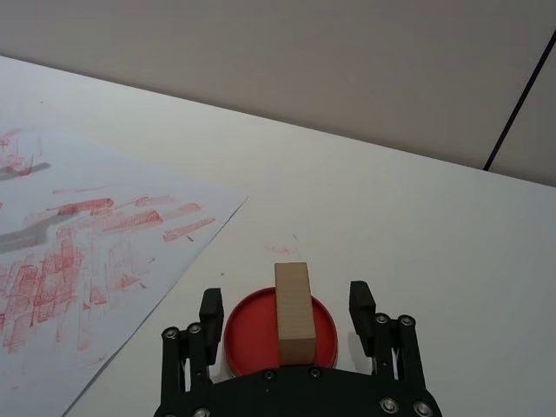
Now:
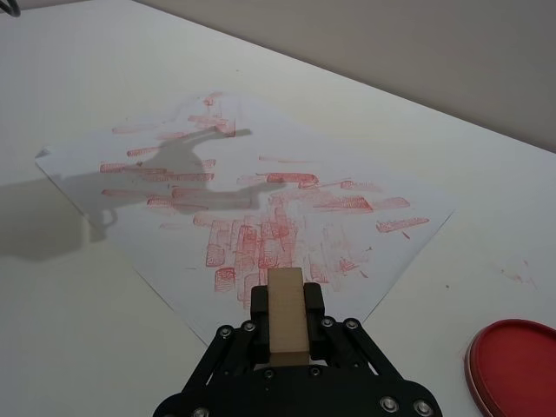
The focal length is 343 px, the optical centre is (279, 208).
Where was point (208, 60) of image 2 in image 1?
[10, 94]
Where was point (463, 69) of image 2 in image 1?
[255, 73]
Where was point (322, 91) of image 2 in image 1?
[133, 111]
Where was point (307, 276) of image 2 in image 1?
[86, 301]
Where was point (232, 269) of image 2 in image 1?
[2, 315]
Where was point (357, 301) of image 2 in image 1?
[132, 313]
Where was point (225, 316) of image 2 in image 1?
out of view
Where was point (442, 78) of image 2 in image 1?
[242, 83]
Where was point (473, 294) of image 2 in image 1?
[244, 277]
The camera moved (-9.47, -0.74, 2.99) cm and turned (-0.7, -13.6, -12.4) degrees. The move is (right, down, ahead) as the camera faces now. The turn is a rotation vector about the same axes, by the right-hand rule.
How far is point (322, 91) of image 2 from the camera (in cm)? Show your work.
Match in image 1: (133, 111)
Lens distortion: small
Without the rotation = (133, 111) rotated by (0.7, 13.6, 12.4) degrees = (244, 93)
Parallax in x = 244 - 322 = -78 px
Pixels from centre = 244 - 279 = -35 px
Depth = (focal length * move right - pixels from centre * move ahead) / parallax = (343 * (-9.47) - (-35) * 2.99) / (-78) = (-3248.21 - (-104.65)) / (-78) = -3143.56 / (-78) = 40.3 cm
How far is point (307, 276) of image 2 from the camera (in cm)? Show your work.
Match in image 1: (86, 301)
Lens distortion: small
Without the rotation = (86, 301) rotated by (0.7, 13.6, 12.4) degrees = (169, 257)
Parallax in x = 169 - 307 = -138 px
Pixels from centre = 169 - 279 = -110 px
Depth = (focal length * move right - pixels from centre * move ahead) / parallax = (343 * (-9.47) - (-110) * 2.99) / (-138) = (-3248.21 - (-328.9)) / (-138) = -2919.31 / (-138) = 21.2 cm
